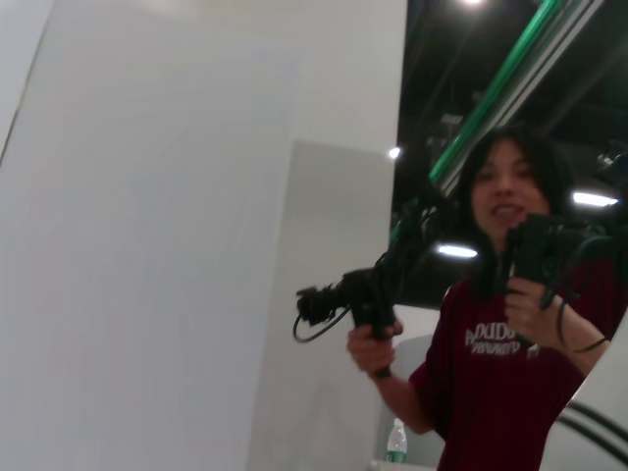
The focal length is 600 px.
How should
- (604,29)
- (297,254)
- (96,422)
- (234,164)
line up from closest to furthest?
1. (96,422)
2. (234,164)
3. (297,254)
4. (604,29)

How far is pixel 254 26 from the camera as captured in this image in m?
2.342

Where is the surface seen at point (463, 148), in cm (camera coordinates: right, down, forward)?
(140.7, -81.2, 540.6)

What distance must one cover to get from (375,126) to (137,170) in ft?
4.908

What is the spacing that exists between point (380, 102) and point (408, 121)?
456.6 centimetres

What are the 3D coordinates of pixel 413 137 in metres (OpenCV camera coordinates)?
(1.229, -1.168, 6.929)

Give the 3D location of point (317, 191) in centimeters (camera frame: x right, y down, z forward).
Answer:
(3.6, -16.6, 210.7)

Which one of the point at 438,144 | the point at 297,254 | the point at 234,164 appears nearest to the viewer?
the point at 234,164

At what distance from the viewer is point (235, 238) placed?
864mm

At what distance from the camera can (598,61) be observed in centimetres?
524.1

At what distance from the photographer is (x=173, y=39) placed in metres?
0.950

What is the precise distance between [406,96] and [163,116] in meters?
5.686

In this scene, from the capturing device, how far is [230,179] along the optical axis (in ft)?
2.927

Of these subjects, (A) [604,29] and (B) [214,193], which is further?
(A) [604,29]

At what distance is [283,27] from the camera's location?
7.764 feet

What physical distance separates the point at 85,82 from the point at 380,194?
1383 millimetres

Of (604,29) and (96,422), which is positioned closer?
(96,422)

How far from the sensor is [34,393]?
749 millimetres

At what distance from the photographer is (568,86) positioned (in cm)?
567.9

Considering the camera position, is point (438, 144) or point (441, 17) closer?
point (441, 17)

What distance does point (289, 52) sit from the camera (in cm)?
98.9

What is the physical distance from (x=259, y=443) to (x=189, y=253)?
47.05 inches

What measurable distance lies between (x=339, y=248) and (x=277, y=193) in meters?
1.168
